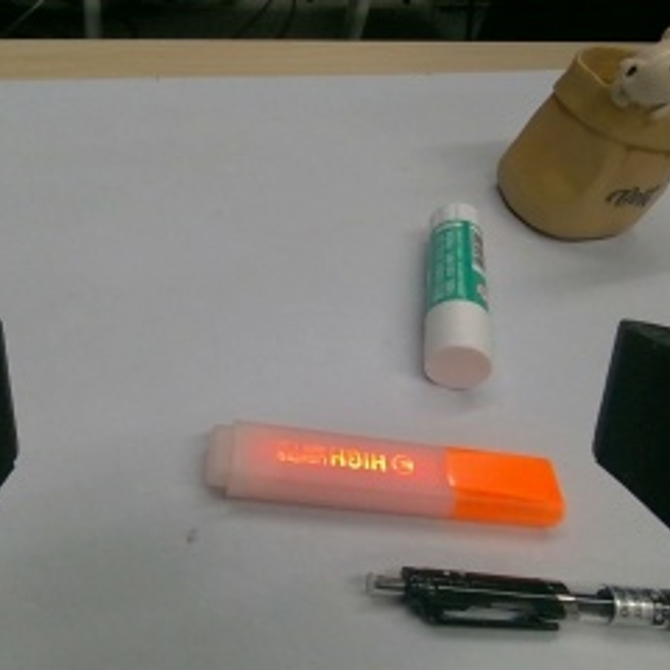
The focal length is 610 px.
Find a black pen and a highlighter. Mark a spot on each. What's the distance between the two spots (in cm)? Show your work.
Black pen: at (456, 598), depth ≈ 18.1 cm
Highlighter: at (274, 464), depth ≈ 19.4 cm
Offset in the image plane ≈ 6.6 cm
Depth offset = 19.4 − 18.1 = 1.3 cm
Total distance = √(offset in the image plane² + depth offset²) = √(6.6² + 1.3²) = 6.7 cm
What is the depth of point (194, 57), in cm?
43.0
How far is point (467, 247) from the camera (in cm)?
26.7
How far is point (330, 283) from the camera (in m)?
0.27
